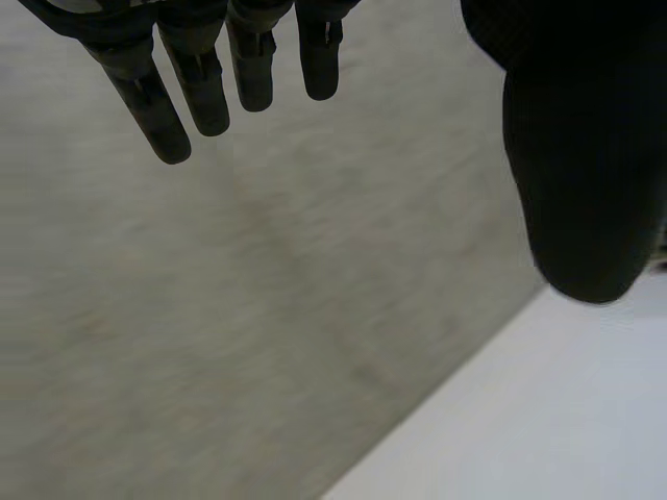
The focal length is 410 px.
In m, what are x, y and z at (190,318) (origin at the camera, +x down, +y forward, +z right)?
(0.095, 0.599, -0.212)

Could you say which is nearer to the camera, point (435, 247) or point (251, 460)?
point (251, 460)

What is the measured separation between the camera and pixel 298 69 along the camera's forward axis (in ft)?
2.307

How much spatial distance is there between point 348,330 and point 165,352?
279mm

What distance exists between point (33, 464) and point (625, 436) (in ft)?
2.243

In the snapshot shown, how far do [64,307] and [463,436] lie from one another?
22.28 inches

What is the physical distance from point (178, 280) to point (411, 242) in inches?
15.38

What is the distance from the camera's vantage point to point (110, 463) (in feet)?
1.784

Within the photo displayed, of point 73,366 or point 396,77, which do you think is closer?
point 73,366

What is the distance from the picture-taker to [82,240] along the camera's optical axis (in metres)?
0.569

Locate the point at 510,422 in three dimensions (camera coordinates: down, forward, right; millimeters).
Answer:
(213, 512, 221)

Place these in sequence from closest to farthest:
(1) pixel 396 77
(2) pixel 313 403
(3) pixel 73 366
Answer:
1. (3) pixel 73 366
2. (2) pixel 313 403
3. (1) pixel 396 77

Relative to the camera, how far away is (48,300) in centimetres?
54.7

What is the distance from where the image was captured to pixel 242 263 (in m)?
0.633

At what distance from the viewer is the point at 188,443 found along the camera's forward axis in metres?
0.575

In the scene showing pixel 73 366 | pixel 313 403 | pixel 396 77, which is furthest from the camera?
pixel 396 77

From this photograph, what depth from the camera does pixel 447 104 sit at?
79.0 centimetres

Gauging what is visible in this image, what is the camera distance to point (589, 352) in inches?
21.24

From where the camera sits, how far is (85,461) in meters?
0.535

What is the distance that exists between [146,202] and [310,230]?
0.251 metres

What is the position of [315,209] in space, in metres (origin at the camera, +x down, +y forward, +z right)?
(-0.072, 0.680, -0.032)

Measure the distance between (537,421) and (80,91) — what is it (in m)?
0.762

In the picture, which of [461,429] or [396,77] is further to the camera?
[396,77]
